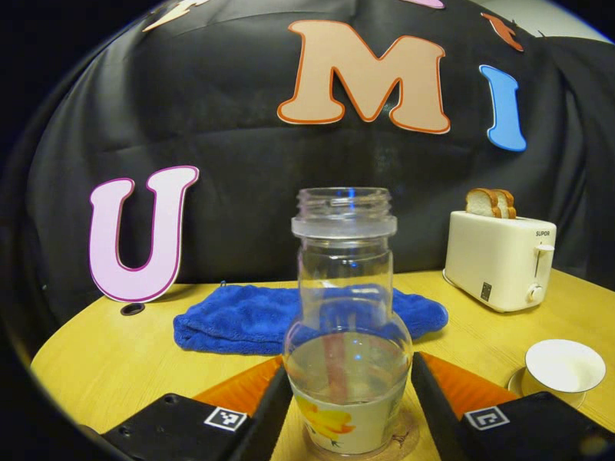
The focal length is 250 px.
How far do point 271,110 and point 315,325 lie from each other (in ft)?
1.637

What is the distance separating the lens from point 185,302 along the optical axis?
38.4 centimetres

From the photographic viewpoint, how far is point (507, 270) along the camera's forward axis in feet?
0.825

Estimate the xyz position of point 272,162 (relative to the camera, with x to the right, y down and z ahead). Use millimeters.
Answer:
(-74, -155, 477)

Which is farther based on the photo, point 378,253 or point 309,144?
point 309,144

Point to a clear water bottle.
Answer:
(347, 278)

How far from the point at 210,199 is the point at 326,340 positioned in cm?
47.3

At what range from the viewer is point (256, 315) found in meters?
0.263

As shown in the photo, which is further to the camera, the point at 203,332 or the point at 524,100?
the point at 524,100

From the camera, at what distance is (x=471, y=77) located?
0.411m

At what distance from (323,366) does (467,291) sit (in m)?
0.382

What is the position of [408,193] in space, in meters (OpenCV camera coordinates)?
(0.205, -0.091, 0.474)

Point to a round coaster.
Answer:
(402, 445)

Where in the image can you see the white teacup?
(565, 363)

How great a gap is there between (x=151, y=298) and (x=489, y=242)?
0.587m

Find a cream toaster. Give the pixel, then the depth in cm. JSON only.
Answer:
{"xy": [500, 261], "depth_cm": 26.5}

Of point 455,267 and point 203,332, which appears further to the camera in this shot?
point 455,267

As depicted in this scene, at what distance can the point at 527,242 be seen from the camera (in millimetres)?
226

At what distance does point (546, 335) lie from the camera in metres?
0.165

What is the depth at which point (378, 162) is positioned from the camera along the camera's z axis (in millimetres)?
468

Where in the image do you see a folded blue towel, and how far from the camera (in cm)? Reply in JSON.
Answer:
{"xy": [233, 320], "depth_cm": 25.0}

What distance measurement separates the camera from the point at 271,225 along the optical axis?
0.501 meters
